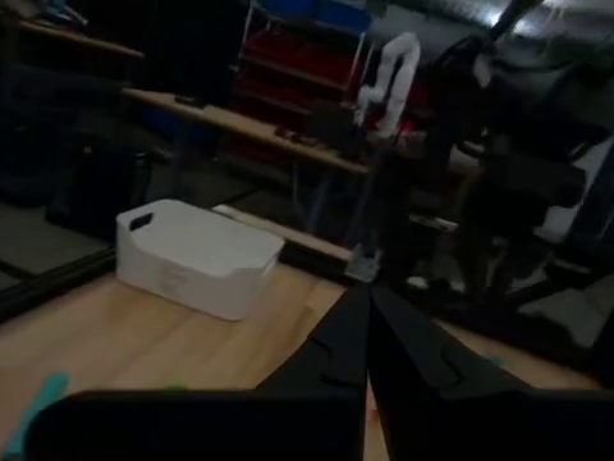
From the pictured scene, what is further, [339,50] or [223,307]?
[339,50]

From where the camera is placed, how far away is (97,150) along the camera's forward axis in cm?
229.8

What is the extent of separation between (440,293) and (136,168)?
2.032 m

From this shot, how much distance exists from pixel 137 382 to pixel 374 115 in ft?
8.078

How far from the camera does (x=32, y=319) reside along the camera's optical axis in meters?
0.438

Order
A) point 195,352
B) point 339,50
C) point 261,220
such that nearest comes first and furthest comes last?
point 195,352, point 261,220, point 339,50

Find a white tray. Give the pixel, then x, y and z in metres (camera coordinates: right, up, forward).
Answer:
(197, 254), at (-0.161, -0.035, 0.623)

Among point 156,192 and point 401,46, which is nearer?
point 401,46

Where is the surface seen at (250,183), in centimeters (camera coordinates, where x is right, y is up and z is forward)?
(-54.1, 44.8, 402.4)

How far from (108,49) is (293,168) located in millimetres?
1798

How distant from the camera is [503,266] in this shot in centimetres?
37.7

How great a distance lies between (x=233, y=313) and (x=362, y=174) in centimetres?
223.4

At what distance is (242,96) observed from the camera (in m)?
3.661

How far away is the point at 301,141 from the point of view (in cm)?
282.8

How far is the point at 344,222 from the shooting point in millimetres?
3153

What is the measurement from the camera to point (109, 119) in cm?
349.9

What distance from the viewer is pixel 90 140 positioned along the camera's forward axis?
7.627 feet

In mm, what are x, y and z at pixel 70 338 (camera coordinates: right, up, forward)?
(-237, -109, 426)
